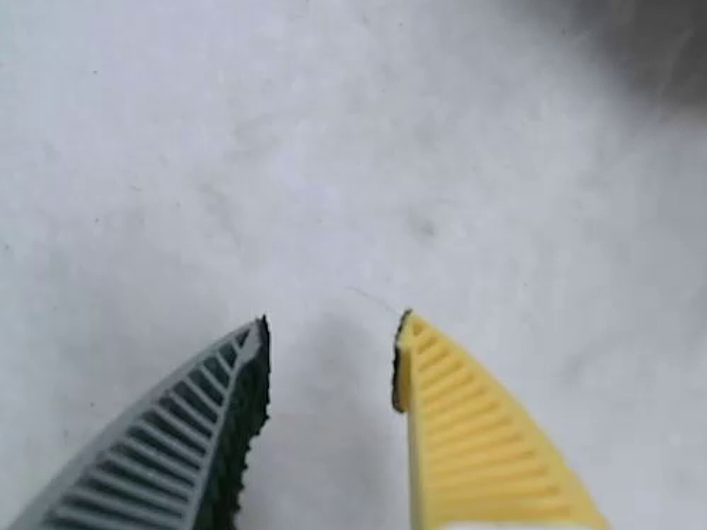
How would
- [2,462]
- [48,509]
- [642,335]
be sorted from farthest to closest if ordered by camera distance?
1. [2,462]
2. [642,335]
3. [48,509]

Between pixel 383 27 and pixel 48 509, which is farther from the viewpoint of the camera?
pixel 383 27

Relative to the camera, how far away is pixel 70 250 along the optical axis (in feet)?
0.75

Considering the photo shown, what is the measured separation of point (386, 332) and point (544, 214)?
0.178 ft

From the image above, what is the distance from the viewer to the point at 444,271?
181mm

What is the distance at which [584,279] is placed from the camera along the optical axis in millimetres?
170

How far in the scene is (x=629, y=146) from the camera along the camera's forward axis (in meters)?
0.17

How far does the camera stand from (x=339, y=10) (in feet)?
0.68

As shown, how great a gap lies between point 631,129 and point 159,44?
0.16 meters

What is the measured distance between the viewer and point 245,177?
0.21 meters

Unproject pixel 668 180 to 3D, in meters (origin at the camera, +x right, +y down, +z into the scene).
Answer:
(0.080, -0.022, 0.168)

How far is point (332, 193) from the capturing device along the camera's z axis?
19.7 centimetres

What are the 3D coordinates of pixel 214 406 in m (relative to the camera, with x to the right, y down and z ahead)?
(-0.023, 0.023, 0.105)

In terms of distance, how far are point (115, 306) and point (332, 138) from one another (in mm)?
95

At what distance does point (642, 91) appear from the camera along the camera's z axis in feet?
0.57

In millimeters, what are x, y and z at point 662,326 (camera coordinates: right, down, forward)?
(76, 15, 163)

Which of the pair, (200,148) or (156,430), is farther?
(200,148)

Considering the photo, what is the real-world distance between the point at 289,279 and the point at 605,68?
108 mm

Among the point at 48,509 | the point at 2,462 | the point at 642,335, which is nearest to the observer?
the point at 48,509

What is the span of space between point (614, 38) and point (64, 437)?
0.21m

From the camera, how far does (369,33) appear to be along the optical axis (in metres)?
0.20

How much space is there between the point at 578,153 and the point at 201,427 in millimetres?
126

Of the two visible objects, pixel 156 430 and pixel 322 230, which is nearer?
pixel 156 430
